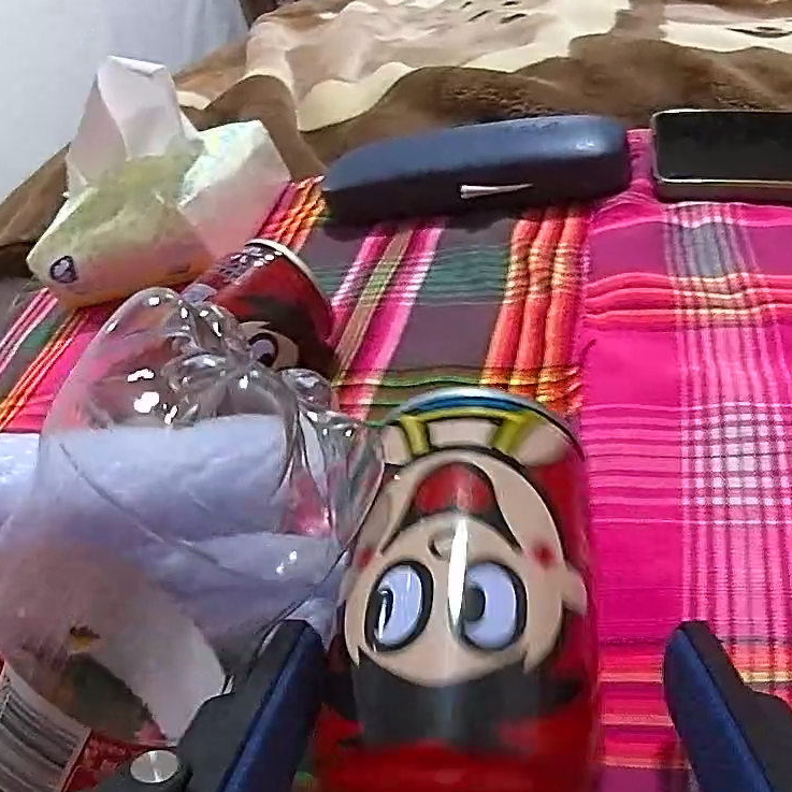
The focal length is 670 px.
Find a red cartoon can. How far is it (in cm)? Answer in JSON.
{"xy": [458, 724], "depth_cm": 9.4}
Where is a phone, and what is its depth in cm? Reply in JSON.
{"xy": [757, 157], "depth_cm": 25.1}
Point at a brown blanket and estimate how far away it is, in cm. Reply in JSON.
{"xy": [619, 6], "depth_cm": 68.7}
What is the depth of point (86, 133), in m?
0.274
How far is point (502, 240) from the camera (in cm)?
26.0
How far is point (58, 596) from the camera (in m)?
0.091
